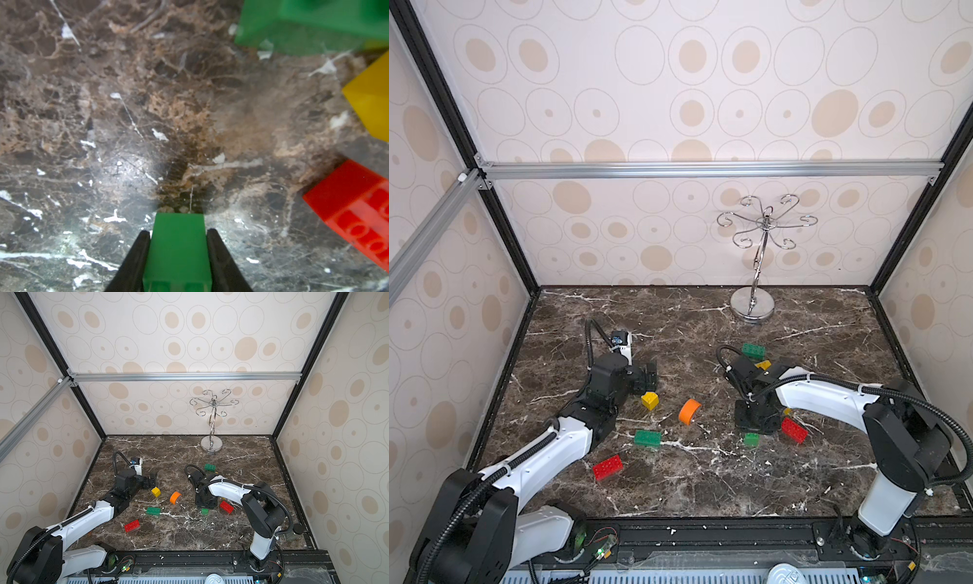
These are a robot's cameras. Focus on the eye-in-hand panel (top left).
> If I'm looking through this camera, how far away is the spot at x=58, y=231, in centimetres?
~11.2 centimetres
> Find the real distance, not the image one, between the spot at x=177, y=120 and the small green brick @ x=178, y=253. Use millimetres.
~64 millimetres
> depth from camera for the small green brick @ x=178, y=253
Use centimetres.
~8.4 centimetres
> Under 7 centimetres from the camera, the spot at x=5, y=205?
no
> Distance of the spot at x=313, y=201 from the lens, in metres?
~0.101 metres
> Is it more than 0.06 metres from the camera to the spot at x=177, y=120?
yes
